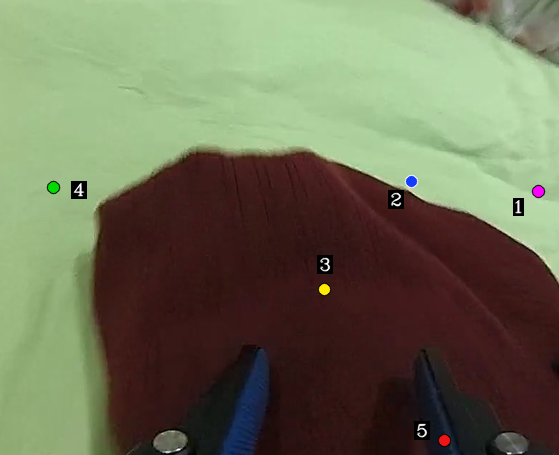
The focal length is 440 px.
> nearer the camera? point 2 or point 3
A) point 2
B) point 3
B
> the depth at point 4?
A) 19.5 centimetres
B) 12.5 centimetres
A
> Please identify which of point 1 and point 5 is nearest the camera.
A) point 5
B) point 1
A
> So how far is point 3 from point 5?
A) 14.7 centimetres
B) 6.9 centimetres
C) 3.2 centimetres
B
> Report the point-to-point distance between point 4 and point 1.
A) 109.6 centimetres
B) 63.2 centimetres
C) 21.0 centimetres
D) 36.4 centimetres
D
